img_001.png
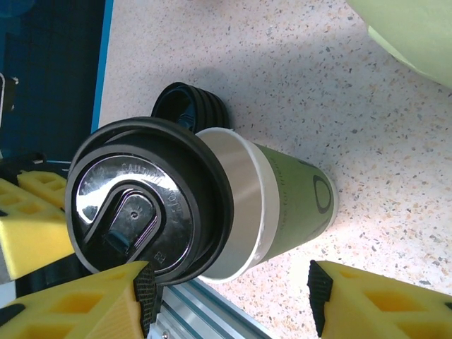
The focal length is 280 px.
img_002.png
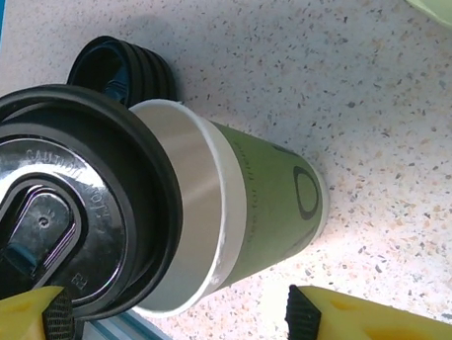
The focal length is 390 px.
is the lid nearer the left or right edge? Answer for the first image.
left
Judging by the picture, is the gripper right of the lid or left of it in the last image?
right
